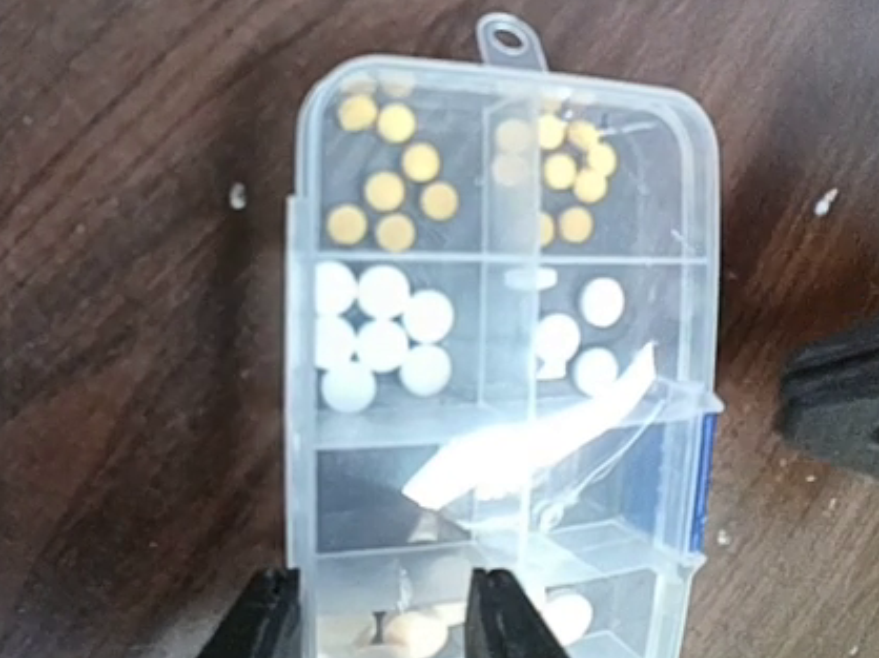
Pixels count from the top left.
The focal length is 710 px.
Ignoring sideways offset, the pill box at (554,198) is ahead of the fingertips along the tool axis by 0.042 m.
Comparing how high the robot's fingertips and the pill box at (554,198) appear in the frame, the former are lower.
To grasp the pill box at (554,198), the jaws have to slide right.
